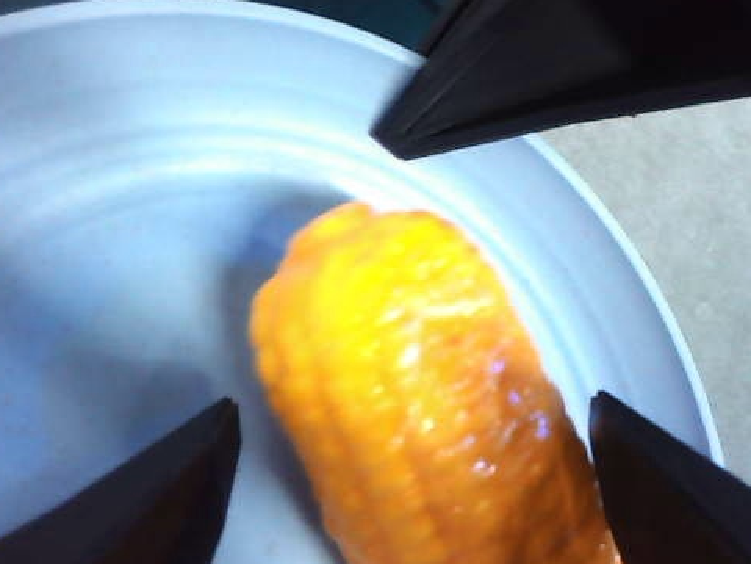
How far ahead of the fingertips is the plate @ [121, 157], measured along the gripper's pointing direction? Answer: The forward offset of the plate @ [121, 157] from the gripper's fingertips along the approach axis is 5.1 centimeters.
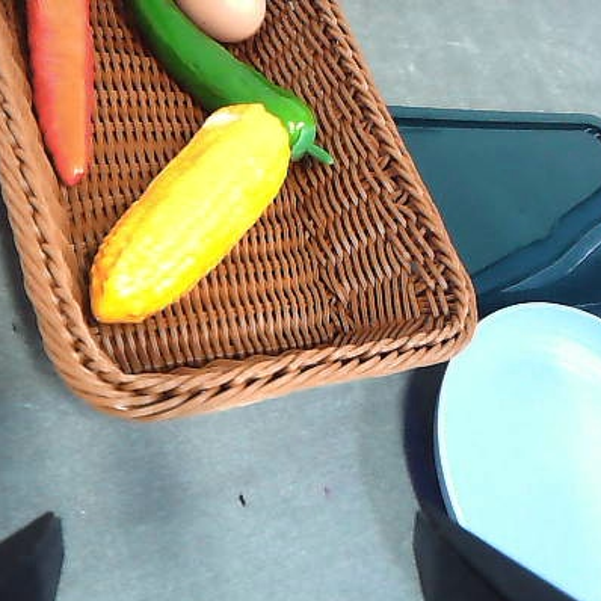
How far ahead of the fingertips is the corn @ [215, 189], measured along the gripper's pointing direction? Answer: The forward offset of the corn @ [215, 189] from the gripper's fingertips along the approach axis is 20.0 centimeters.
